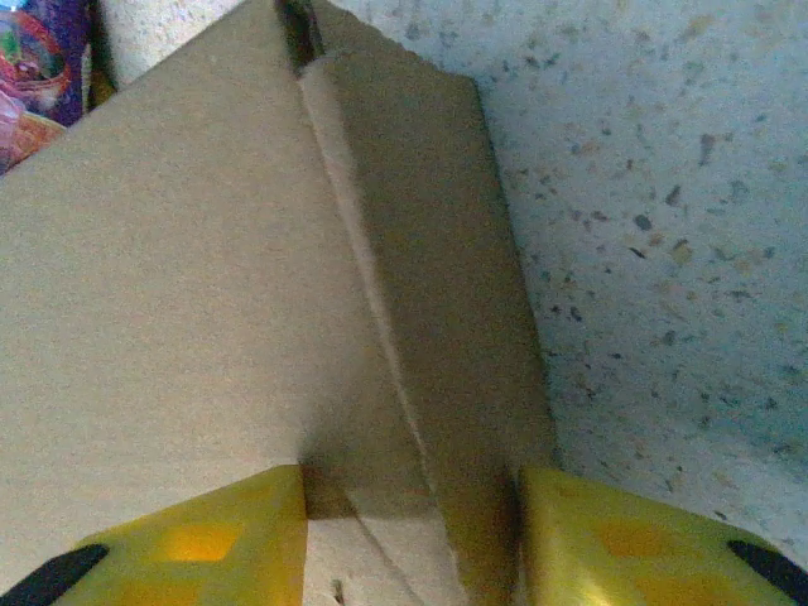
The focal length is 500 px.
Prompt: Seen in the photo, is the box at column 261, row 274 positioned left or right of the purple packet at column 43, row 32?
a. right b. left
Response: a

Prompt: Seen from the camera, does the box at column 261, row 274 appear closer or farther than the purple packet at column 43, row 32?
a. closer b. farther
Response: a

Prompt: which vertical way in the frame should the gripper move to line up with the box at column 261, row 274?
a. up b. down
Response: a

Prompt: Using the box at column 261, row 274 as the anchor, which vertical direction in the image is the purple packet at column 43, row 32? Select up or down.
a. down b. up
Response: b

